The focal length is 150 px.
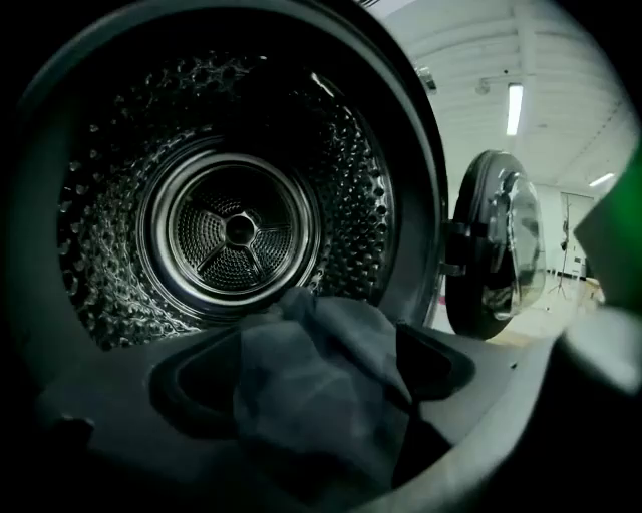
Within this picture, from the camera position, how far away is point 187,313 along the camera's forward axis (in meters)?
0.324

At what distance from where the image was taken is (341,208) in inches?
18.72

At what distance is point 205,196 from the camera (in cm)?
36.1

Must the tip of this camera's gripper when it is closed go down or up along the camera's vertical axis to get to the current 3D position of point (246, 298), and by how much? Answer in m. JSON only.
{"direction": "down", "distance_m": 0.089}

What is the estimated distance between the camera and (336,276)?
50.5cm

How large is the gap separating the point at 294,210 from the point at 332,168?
20.4 centimetres

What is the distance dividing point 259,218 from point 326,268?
0.958 feet

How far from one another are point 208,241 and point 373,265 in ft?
1.583

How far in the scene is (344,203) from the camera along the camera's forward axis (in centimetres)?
45.5

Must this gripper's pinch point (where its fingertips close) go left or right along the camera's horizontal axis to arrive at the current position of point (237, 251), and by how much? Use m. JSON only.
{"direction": "left", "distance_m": 0.276}

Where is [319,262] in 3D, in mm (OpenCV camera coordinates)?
(-8, 27, 580)

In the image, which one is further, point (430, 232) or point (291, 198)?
point (291, 198)

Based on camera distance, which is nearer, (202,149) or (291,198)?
(202,149)

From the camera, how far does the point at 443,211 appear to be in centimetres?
19.8

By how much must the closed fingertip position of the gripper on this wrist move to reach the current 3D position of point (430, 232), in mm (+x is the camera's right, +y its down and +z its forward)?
(160, -88, 92)

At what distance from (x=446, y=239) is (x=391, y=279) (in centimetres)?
11.7

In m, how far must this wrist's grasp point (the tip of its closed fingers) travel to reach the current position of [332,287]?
0.403

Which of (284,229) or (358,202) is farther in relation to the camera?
(284,229)

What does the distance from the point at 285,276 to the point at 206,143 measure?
49.1 centimetres

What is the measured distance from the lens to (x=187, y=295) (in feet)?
1.098

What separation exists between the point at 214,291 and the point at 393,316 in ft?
1.577

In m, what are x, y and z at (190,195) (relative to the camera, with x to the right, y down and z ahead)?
(-0.375, -0.169, 0.334)

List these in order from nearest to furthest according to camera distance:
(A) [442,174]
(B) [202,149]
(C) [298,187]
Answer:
(A) [442,174], (B) [202,149], (C) [298,187]

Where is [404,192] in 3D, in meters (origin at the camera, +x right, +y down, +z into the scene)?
(0.138, -0.104, 0.223)

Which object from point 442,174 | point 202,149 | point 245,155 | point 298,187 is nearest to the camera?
point 442,174

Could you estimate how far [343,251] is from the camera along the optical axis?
0.495 meters

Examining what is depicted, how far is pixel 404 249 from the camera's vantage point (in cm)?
24.7
